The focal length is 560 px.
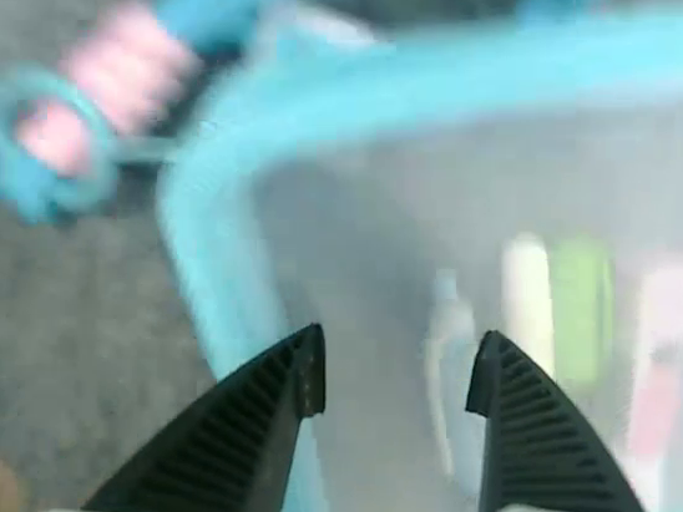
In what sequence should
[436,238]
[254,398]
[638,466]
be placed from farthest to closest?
[638,466] > [436,238] > [254,398]

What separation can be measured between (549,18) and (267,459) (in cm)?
10.7

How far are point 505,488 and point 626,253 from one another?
90mm

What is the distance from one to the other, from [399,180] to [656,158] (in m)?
0.071

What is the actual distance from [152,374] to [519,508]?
78 mm

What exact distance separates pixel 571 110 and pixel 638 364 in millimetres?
80

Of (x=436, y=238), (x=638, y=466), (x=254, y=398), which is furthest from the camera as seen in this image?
(x=638, y=466)

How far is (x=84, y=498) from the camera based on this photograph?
0.125 meters

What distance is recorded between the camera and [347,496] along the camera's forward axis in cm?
14.5

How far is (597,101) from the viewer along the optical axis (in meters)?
0.131

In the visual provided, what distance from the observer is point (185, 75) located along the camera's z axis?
10.5cm

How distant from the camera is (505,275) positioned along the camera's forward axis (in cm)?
13.8

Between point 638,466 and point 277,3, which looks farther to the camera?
point 638,466

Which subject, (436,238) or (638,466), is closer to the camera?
(436,238)

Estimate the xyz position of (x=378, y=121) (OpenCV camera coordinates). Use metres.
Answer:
(0.008, -0.028, 0.118)

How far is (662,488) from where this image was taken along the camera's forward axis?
0.182 metres

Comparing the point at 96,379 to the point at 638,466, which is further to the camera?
the point at 638,466

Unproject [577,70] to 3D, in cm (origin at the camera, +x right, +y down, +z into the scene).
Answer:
(5.4, -4.3, 12.7)

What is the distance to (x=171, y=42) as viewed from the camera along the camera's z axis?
4.06 inches

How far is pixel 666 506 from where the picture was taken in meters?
0.186

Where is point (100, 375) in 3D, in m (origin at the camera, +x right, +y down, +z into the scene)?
(-0.049, 0.024, 0.118)

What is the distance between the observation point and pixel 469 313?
138 mm

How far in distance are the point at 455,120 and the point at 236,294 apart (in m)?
0.061
